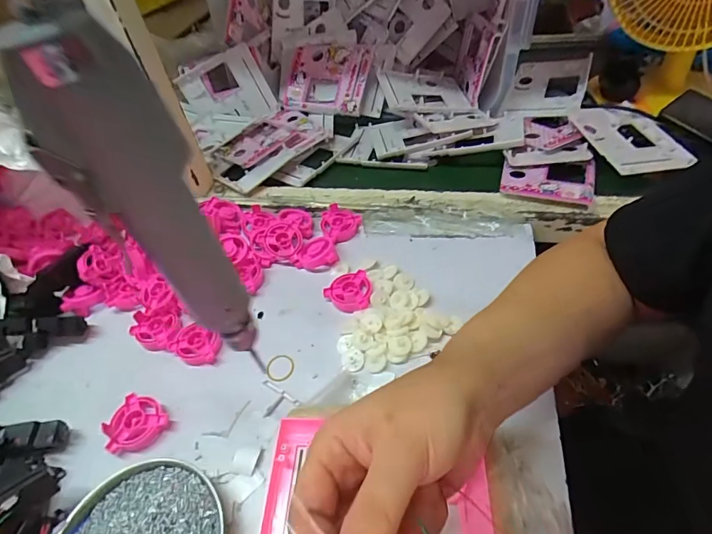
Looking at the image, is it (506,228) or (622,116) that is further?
(622,116)

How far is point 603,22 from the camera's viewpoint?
1.732m

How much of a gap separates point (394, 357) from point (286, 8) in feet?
2.284

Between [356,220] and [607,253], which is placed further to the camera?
[356,220]

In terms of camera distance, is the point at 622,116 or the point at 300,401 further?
the point at 622,116

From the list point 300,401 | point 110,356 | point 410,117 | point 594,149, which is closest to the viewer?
point 300,401

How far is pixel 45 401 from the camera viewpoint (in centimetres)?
44.0

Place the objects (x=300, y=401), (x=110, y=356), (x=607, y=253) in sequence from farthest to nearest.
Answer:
(x=110, y=356) → (x=300, y=401) → (x=607, y=253)

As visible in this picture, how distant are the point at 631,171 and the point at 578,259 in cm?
28.2

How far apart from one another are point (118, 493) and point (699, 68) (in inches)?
37.25

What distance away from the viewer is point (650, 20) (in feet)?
1.751

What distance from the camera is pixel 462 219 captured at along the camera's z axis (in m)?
0.531

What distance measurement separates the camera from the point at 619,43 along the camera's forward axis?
73.7cm

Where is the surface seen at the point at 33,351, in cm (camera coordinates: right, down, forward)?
(-36.8, 9.6, 47.0)

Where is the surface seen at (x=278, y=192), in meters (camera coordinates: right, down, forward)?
(-0.116, -0.111, 0.613)

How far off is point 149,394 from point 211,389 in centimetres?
6.6

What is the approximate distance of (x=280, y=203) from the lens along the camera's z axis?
595mm

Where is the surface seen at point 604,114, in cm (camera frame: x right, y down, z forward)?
(36.1, -22.1, 59.9)

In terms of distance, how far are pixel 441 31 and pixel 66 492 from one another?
798mm

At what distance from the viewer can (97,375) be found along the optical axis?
454 millimetres

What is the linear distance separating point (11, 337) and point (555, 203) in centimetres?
66.0

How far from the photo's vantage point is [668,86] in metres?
0.642

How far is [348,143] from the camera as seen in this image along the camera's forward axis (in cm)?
68.7
